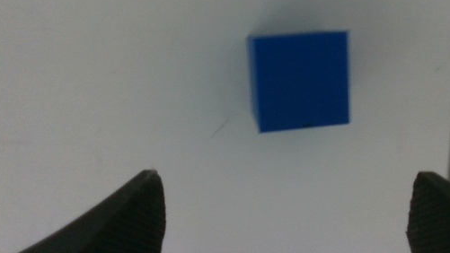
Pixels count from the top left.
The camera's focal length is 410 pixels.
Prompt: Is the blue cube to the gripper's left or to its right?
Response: Right, that's it.

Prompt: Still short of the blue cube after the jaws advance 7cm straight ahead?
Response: yes

